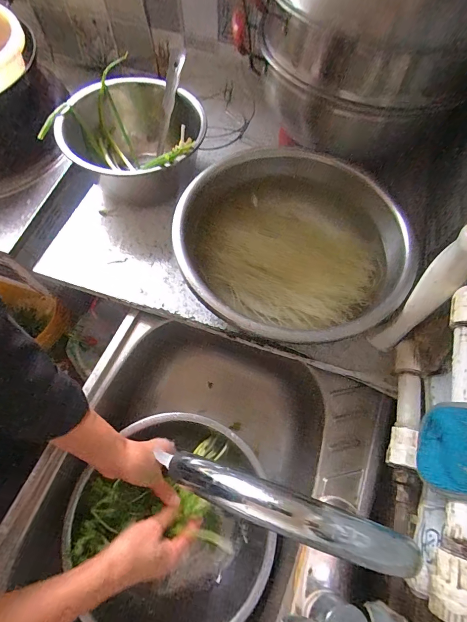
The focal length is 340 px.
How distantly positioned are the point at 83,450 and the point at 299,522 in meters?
0.333

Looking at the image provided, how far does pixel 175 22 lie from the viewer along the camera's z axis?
2.326 feet

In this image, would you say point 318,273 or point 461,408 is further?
point 318,273

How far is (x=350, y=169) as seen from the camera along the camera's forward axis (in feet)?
1.619

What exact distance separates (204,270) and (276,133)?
1.060ft

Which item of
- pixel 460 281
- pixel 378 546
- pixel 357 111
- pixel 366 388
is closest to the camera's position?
pixel 378 546

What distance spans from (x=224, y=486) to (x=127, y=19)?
0.923 m

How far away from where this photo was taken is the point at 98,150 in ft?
1.971

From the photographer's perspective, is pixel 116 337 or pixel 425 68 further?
pixel 116 337

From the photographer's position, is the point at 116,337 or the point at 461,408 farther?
the point at 116,337

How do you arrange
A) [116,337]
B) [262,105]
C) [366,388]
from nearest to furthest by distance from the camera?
[366,388] < [116,337] < [262,105]

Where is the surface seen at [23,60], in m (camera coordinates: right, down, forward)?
(-0.429, -0.513, 0.689)

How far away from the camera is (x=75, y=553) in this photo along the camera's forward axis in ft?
1.418

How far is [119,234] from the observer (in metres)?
0.567

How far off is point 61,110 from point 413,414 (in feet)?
2.210

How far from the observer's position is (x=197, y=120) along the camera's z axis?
1.882 ft

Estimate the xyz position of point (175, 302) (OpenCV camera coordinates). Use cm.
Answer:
(-8.9, -1.3, 51.7)

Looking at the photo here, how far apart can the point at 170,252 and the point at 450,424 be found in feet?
1.433

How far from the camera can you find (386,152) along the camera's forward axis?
528 millimetres

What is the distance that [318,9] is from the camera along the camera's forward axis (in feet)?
1.317

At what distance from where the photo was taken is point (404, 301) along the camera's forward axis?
1.295ft

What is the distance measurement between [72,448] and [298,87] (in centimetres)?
55.8

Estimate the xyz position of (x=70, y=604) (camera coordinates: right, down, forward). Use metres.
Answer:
(-0.170, 0.308, 0.352)
